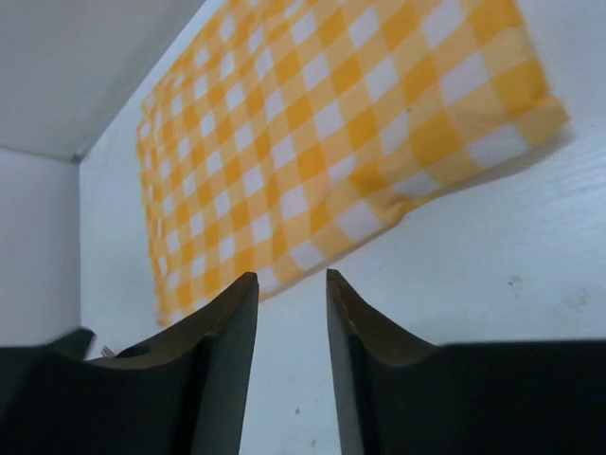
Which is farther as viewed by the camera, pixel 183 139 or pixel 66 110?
pixel 66 110

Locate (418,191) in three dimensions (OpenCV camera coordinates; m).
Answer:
(0.072, -0.025, 0.238)

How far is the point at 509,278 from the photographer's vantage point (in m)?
0.21

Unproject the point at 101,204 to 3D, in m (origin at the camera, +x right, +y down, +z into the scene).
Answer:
(-0.352, -0.045, 0.645)

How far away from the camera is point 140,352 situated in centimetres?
7.4

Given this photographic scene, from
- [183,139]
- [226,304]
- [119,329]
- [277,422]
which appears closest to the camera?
[226,304]

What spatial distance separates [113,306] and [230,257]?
320mm

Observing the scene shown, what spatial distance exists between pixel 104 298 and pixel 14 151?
0.39 meters

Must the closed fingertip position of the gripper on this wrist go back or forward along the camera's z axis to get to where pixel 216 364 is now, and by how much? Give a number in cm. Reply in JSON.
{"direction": "back", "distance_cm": 6.6}

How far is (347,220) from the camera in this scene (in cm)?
26.8

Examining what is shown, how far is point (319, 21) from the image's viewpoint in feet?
1.04

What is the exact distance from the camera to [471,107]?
0.656 feet

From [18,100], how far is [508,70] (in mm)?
711

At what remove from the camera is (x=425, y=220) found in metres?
0.25

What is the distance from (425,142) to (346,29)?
13.7 centimetres

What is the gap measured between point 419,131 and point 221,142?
235 millimetres

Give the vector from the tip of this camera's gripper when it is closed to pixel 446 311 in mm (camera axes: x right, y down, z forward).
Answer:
(94, 31, 84)

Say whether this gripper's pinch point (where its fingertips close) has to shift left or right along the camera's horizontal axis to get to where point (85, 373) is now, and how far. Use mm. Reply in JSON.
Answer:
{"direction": "left", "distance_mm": 19}

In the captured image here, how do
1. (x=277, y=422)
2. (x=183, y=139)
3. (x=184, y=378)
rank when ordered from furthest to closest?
(x=183, y=139)
(x=277, y=422)
(x=184, y=378)

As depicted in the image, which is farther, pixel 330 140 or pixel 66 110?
pixel 66 110

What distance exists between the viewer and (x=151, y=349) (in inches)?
3.00

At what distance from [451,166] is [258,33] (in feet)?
0.85

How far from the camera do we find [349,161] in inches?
10.85

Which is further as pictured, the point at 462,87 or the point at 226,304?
the point at 462,87

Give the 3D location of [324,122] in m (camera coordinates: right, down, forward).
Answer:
(0.016, -0.086, 0.301)

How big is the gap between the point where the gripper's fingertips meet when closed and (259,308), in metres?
0.21

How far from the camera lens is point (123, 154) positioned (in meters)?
0.60
